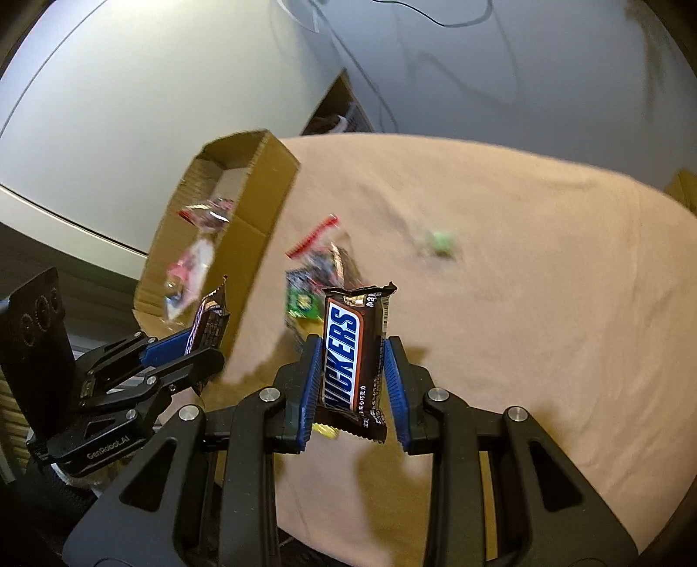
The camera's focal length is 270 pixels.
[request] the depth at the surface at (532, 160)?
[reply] Looks like 17.0 cm.
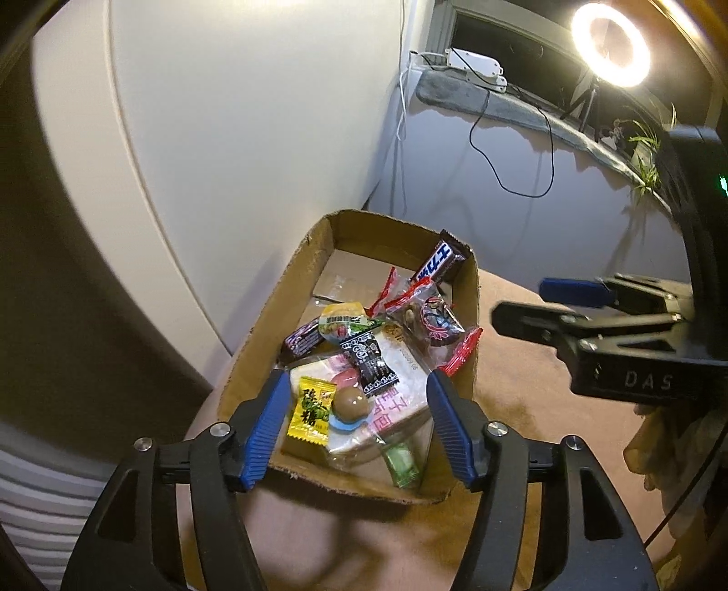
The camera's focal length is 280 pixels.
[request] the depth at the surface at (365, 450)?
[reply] Looks like 18.5 cm.
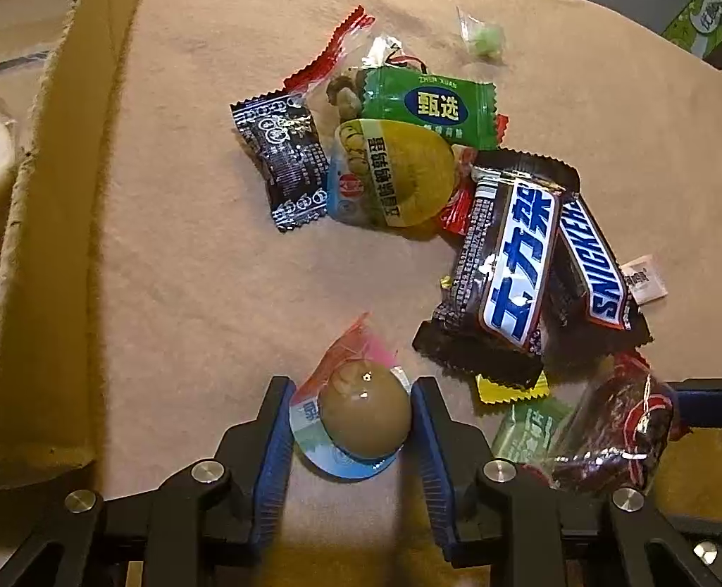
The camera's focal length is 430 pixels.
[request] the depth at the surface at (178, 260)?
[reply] Looks like 12.7 cm.
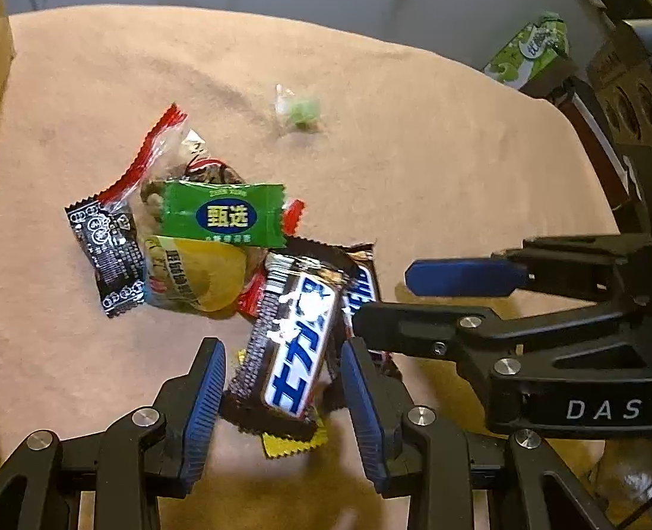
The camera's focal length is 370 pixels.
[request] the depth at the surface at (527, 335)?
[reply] Looks like 8.9 cm.
